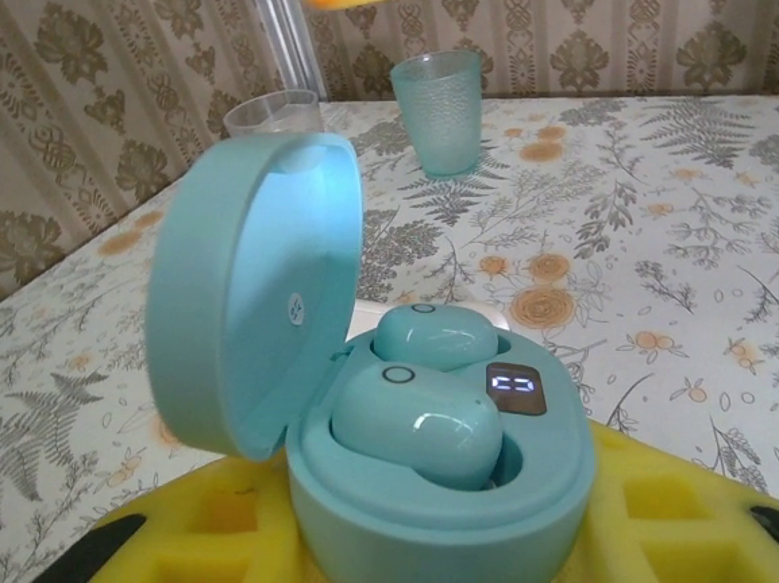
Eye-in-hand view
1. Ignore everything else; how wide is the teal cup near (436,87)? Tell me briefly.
About 67 mm.
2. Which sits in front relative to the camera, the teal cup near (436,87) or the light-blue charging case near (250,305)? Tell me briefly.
The light-blue charging case is the nearer one.
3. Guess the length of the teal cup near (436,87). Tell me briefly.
115 mm.
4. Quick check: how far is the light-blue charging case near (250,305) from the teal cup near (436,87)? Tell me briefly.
Around 389 mm, point to point.
